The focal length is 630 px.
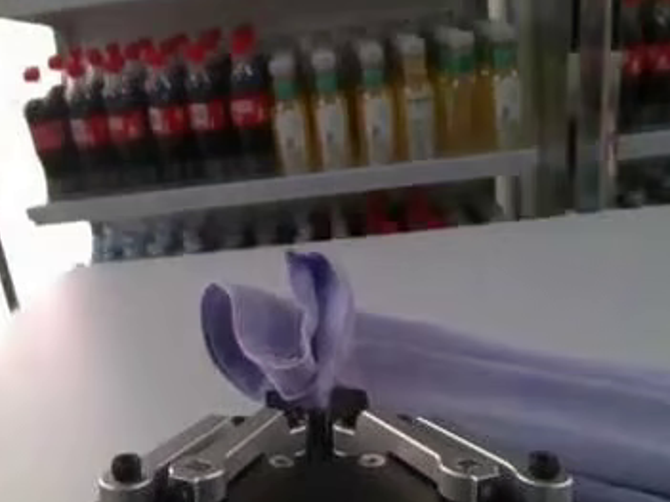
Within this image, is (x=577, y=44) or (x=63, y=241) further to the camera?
(x=63, y=241)

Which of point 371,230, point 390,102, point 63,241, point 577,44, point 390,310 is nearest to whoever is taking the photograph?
point 390,310

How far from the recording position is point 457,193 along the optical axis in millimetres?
1337

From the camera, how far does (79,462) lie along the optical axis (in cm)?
32.2

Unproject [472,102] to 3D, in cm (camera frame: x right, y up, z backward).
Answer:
(22.8, 25.0, -108.2)

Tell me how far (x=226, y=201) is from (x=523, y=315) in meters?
0.754

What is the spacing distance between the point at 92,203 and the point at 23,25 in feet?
1.756

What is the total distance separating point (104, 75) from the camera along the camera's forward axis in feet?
3.498

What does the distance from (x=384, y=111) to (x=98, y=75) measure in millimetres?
506

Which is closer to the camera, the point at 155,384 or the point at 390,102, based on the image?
the point at 155,384

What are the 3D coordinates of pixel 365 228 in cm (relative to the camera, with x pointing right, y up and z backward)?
(5.4, 4.3, -120.1)

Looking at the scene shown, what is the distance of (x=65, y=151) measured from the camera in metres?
1.078

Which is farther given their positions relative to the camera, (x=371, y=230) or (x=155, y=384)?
(x=371, y=230)

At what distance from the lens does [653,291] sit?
17.29 inches

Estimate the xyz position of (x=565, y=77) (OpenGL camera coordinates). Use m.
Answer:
(0.341, 0.259, -0.971)

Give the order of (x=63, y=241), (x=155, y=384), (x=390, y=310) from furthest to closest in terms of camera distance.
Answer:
(x=63, y=241) > (x=390, y=310) > (x=155, y=384)

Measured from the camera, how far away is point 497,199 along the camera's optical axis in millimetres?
1327

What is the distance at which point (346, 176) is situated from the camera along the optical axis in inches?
42.50

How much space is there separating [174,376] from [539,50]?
0.874 meters

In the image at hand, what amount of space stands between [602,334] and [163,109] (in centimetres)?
84.6

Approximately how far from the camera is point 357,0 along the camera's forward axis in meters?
1.330

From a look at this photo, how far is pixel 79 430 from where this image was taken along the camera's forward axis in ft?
1.141

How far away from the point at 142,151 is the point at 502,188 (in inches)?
28.98
